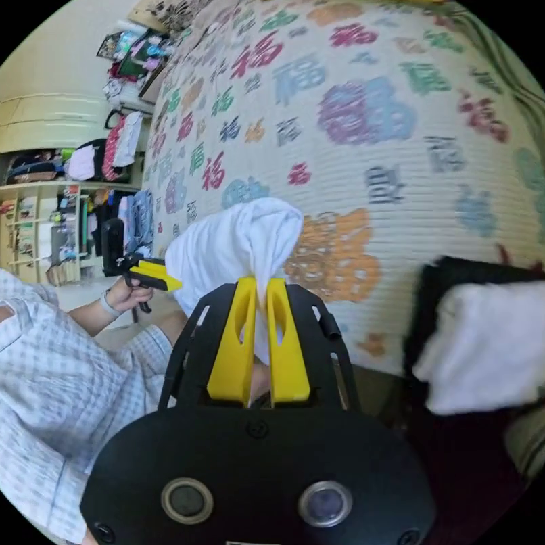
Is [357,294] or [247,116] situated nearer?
[357,294]

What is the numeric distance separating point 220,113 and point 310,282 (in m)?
0.50

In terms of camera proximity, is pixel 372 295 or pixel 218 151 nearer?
pixel 372 295

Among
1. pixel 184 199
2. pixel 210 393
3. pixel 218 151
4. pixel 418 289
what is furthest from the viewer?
pixel 184 199

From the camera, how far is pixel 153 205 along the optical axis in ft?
2.27

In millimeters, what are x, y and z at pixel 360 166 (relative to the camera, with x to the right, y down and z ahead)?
(134, -160, 247)

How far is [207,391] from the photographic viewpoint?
5.6 centimetres

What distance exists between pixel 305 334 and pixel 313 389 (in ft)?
0.08

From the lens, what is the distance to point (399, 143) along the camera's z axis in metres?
0.21

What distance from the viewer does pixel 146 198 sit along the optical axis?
683mm

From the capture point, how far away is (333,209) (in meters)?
0.28

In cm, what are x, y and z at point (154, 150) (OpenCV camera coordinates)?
(-55.6, -59.8, 70.2)

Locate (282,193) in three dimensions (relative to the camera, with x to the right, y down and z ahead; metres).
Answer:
(0.019, -0.143, 0.330)

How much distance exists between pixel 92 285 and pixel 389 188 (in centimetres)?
289.4

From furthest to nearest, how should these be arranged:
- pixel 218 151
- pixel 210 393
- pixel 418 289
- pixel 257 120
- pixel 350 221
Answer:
pixel 218 151 → pixel 257 120 → pixel 350 221 → pixel 418 289 → pixel 210 393

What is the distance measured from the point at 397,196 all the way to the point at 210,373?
29.7cm

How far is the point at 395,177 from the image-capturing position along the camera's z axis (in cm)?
22.3

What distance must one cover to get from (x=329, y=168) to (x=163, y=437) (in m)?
0.34

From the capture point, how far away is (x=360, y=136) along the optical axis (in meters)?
0.24

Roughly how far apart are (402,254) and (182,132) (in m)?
0.74

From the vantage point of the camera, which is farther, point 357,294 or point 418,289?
point 357,294

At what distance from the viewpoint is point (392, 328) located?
0.25 meters

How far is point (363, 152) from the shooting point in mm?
240
